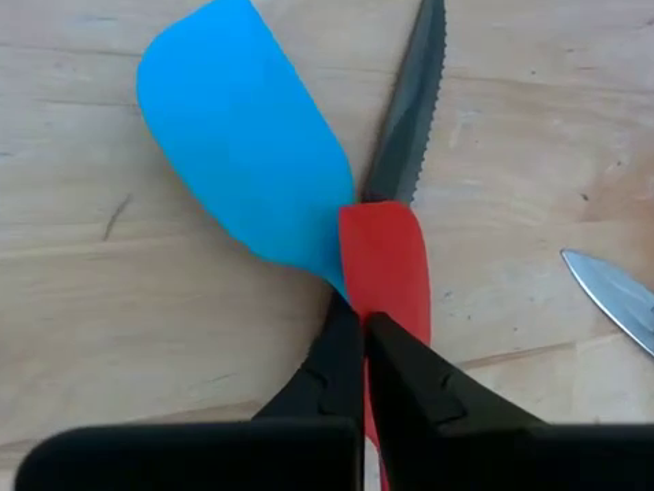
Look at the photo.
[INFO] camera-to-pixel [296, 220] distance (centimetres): 11
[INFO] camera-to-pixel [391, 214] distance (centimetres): 11
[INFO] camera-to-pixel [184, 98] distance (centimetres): 10
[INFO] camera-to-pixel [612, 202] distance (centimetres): 17
